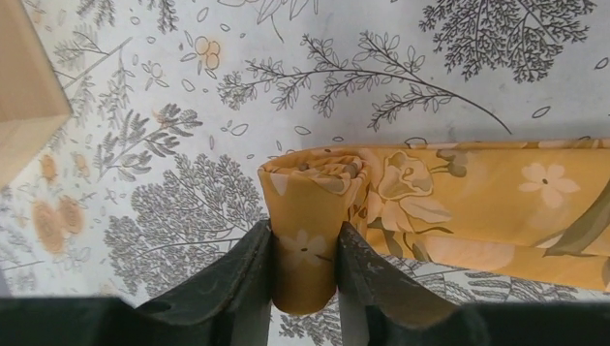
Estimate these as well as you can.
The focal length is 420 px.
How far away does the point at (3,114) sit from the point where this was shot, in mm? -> 244 millimetres.
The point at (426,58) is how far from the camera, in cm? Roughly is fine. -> 15 centimetres.
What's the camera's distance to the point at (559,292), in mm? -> 147 millimetres.
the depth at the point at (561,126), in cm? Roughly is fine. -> 13 centimetres.
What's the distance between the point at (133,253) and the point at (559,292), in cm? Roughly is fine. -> 25 centimetres.
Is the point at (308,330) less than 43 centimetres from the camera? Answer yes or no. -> Yes.
